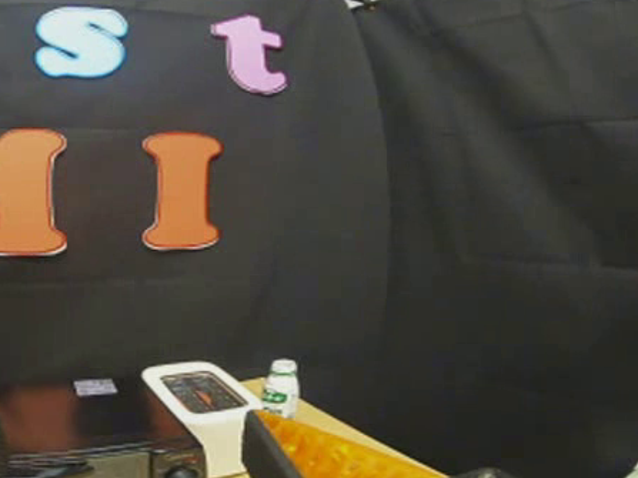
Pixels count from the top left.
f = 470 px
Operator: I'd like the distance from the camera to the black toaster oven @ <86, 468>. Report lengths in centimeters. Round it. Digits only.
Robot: 36
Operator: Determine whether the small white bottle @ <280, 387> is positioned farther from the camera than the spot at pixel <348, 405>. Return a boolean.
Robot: False
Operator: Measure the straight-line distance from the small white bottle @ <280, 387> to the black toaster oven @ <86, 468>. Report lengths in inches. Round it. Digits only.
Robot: 14
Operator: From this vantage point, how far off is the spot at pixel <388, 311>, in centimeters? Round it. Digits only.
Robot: 117
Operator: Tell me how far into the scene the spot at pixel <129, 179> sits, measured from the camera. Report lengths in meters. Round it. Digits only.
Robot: 0.83
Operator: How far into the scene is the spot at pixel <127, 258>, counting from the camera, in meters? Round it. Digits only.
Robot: 0.83
